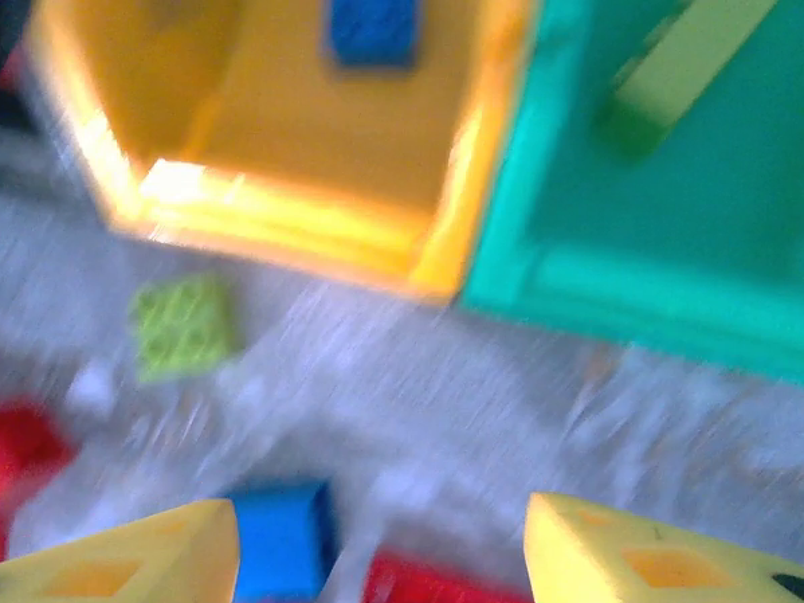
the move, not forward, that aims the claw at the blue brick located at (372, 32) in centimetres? left 0.2 / up 8.6
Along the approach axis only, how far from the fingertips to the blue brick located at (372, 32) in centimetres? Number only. 13.5
